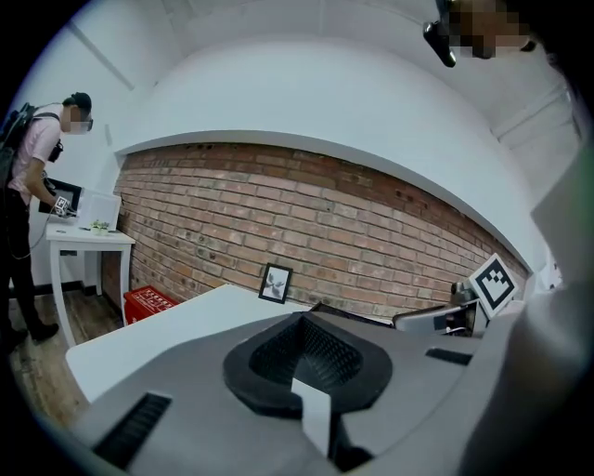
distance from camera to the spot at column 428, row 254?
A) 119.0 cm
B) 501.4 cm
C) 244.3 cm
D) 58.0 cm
D)
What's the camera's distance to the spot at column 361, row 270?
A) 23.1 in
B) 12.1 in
A)
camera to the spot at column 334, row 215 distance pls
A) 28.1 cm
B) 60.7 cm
B)
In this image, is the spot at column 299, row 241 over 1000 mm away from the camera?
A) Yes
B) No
B)
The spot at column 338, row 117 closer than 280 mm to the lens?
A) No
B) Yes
A)
